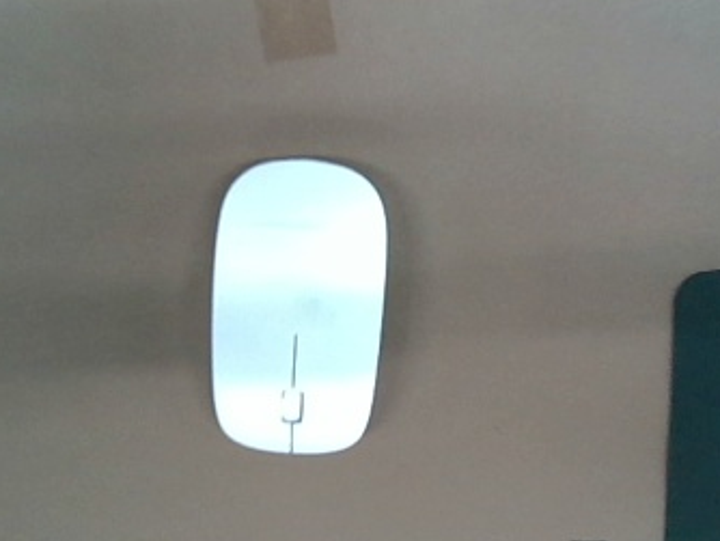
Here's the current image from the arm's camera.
* **the spot at (315,89) distance from viewpoint:** 28.1 centimetres
* **depth of the spot at (65,449):** 32.9 centimetres
* **est. distance the spot at (65,449) to the spot at (352,378):** 12.0 centimetres
* **depth of the spot at (690,188):** 29.4 centimetres
* **the spot at (669,9) / the spot at (690,188) distance:** 6.3 centimetres
